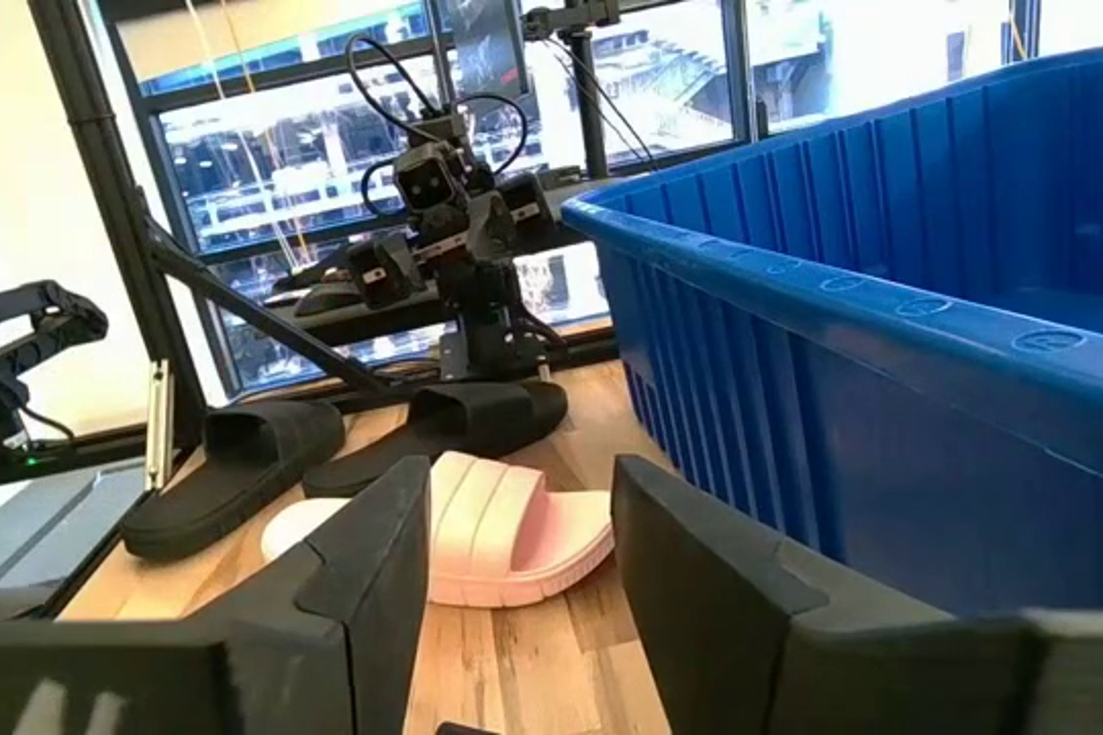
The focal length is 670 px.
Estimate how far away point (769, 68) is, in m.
3.575
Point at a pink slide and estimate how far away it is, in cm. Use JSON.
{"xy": [519, 533], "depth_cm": 40.1}
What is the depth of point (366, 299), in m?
0.607
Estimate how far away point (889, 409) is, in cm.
19.6
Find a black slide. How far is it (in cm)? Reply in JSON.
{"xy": [274, 437], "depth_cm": 64.5}
